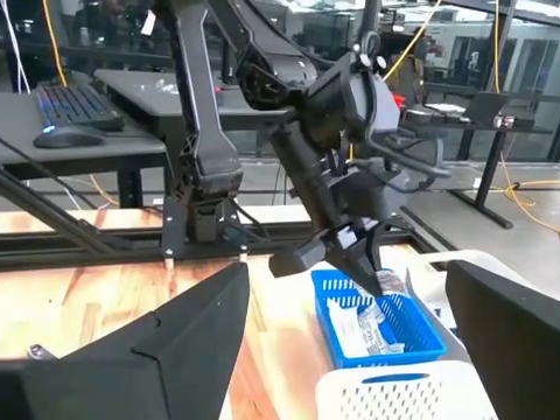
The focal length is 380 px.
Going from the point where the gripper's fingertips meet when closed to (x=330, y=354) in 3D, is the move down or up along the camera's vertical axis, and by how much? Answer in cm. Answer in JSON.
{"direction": "down", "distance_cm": 14.5}

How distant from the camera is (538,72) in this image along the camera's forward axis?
410.4 centimetres

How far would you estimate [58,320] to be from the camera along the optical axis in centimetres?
45.4

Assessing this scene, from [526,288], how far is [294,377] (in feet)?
1.17

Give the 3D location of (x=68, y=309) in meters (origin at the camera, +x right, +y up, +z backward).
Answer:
(-0.248, -0.118, -0.470)

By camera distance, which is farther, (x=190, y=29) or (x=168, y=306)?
(x=190, y=29)

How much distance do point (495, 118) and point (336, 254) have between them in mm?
2690

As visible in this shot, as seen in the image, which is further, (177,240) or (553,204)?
(553,204)

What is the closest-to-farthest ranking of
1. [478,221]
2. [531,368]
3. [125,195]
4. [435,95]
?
[531,368]
[125,195]
[478,221]
[435,95]

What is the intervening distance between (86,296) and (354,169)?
0.37 m

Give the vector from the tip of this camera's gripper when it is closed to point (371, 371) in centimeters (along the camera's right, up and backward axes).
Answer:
(5.3, -11.4, -19.5)

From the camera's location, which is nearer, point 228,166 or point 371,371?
point 371,371

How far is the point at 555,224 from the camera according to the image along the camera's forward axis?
2904 millimetres

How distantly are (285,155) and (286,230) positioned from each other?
0.31m

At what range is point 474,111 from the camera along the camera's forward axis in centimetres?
250.2

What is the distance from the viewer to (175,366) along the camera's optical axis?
0.06 m

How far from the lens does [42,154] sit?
77.5 cm

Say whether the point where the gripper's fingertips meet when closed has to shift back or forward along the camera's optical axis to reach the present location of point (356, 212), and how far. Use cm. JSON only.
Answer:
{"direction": "forward", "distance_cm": 24.8}

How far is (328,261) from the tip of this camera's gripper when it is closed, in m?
0.28

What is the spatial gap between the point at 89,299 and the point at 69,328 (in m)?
0.05

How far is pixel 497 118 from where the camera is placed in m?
2.53

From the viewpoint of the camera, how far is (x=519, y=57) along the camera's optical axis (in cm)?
401.5

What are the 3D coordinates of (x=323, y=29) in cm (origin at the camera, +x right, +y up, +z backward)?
(37.9, 154.5, -320.3)

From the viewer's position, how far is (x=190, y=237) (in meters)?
0.59

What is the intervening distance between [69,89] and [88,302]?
3.039ft

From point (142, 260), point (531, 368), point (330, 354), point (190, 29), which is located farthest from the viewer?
point (142, 260)

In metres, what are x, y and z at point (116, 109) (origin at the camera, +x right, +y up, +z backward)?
(-0.432, 0.269, -1.050)
